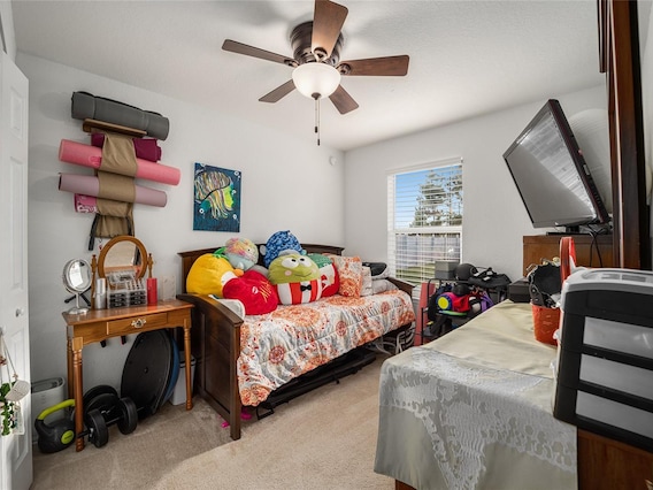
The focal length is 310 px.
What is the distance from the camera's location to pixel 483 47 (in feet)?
6.48

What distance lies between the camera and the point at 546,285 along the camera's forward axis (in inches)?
40.6

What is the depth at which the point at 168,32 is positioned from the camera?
1.87 metres

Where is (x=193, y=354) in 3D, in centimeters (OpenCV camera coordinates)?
(-109, 91, 255)

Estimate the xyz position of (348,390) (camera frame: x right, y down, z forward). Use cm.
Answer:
(19, 121, 256)

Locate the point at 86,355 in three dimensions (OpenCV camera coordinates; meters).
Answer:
(-1.77, 0.82, 2.30)

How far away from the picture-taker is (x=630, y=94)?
0.64 m

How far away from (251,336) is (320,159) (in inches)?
105

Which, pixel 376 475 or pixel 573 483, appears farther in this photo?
pixel 376 475

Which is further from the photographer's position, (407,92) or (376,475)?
(407,92)

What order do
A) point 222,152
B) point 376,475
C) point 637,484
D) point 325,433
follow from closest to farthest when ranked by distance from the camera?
point 637,484 → point 376,475 → point 325,433 → point 222,152

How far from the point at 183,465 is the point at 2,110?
190cm

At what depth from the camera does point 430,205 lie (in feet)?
11.9

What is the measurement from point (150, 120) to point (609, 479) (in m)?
3.02

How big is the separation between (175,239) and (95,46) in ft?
4.77

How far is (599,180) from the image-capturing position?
1.19 metres

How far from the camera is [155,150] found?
2.52 m

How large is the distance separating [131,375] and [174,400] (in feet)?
1.21

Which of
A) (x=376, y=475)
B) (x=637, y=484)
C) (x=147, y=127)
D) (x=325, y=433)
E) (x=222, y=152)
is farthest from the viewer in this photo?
(x=222, y=152)

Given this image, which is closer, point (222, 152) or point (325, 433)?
point (325, 433)

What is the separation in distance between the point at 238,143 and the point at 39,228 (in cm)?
175

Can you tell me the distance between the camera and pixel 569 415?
0.54 meters

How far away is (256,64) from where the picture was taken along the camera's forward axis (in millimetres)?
2182
